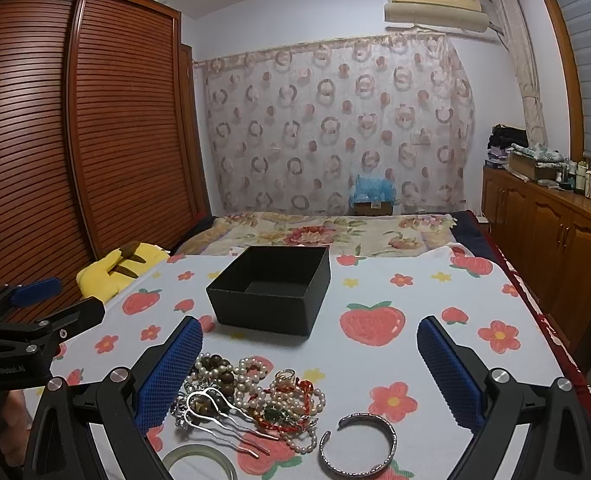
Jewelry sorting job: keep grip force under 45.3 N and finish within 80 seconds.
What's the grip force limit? The grip force must stay under 45.3 N.
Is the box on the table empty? Yes, it looks empty.
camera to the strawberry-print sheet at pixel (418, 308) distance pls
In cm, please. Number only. 30.5
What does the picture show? A gripper with blue textured pads reaches over a strawberry-print cloth holding a pile of jewelry, bracelets and a black box, with a curtain and wooden cabinets behind.
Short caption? Gripper over jewelry in a bedroom
